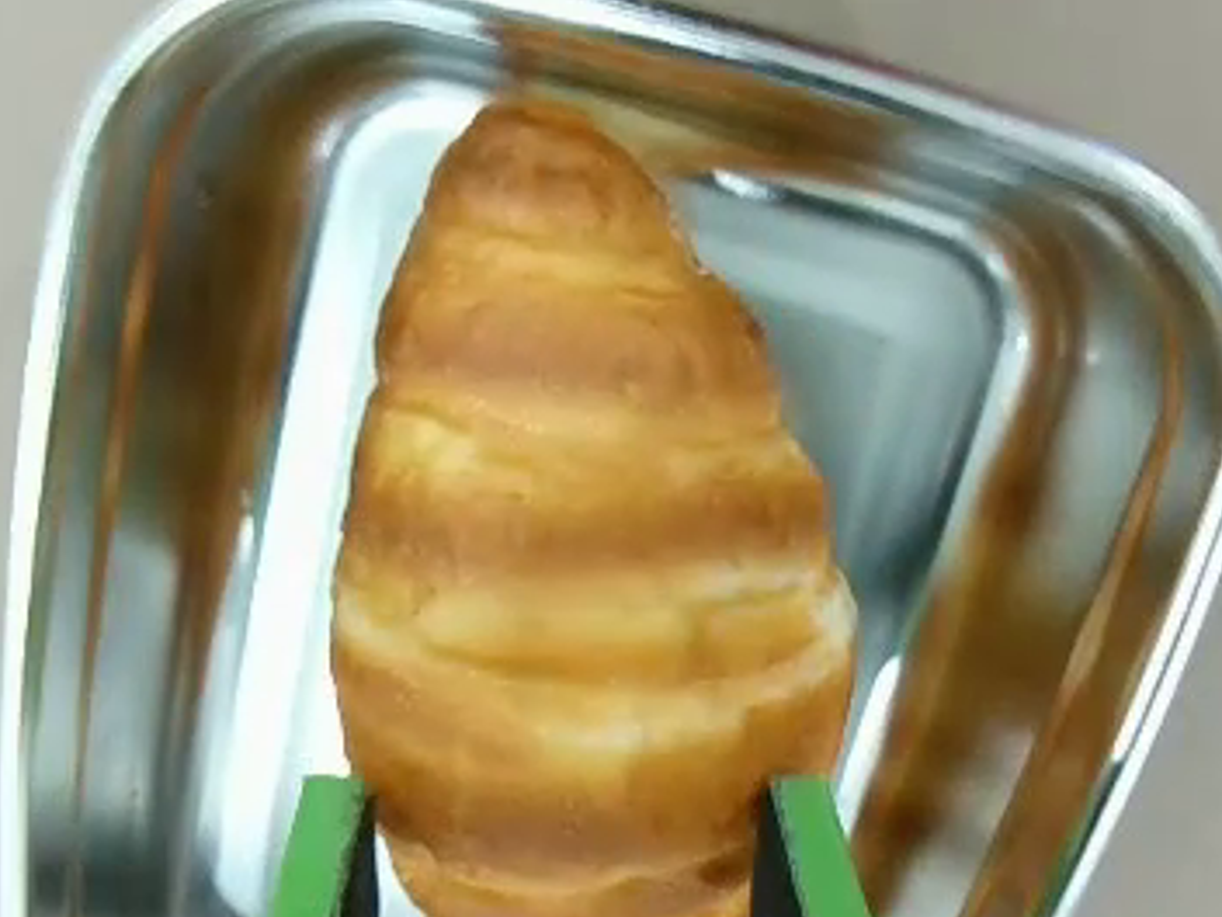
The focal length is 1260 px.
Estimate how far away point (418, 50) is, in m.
0.148
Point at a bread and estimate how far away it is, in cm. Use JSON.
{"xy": [591, 595], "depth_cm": 12.9}
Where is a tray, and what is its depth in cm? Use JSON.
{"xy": [1008, 324], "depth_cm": 16.5}
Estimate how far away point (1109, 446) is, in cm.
14.2
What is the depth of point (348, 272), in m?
0.171
